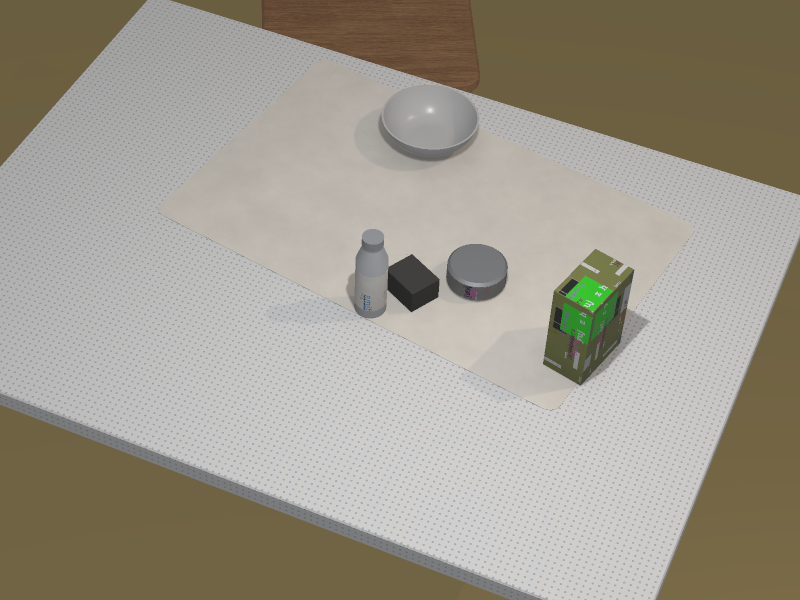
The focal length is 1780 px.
How far back from the lens is the bottle @ (371, 275)? Answer in feet. Return JSON. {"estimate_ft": 7.9}
What depth does the camera see pixel (415, 132) at? Answer in feet. Return JSON. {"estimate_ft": 8.9}
What's the camera depth reading for the box @ (412, 283)? Answer in feet. Return JSON. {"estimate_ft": 8.0}
Under 13 ft from the camera, the can @ (476, 272)? Return JSON. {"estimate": true}
How much more distant from the viewpoint is the bowl @ (430, 120) than pixel (590, 335)? Answer in feet. Return JSON. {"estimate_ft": 1.4}
I'd like the distance from the camera to pixel (550, 340). Answer in feet. Return JSON. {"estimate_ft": 7.8}
From where the camera sits, does pixel (133, 557) lie nearer than pixel (418, 143)? Return JSON. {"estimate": false}
Estimate how far from the lens pixel (470, 244) is. Answer in feet. Return JSON. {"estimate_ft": 8.2}
